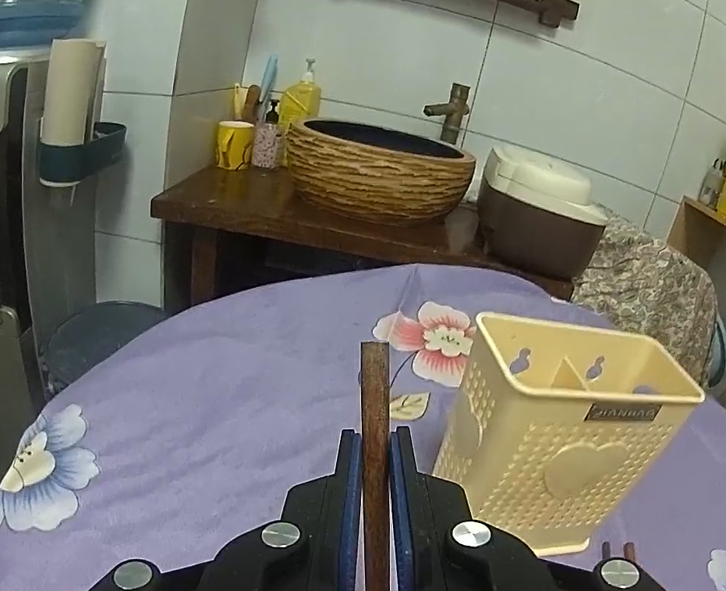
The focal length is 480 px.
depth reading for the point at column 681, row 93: 104 cm
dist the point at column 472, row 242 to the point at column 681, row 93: 85 cm
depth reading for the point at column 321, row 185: 85 cm
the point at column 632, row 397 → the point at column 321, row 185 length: 71 cm
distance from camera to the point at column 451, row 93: 105 cm
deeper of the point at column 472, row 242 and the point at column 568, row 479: the point at column 472, row 242
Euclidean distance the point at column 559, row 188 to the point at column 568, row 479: 60 cm
